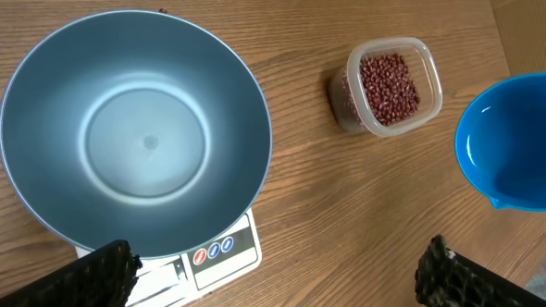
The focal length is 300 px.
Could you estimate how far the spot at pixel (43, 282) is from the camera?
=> 2.7 inches
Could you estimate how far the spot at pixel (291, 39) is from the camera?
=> 15.3 inches
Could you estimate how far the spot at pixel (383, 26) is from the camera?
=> 18.9 inches
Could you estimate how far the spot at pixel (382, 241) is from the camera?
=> 16.9 inches
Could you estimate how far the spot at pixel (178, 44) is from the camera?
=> 9.1 inches
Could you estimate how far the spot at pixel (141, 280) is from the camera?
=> 10.3 inches
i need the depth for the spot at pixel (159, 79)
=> 10.1 inches
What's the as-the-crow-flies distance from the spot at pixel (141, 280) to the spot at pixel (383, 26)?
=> 19.1 inches
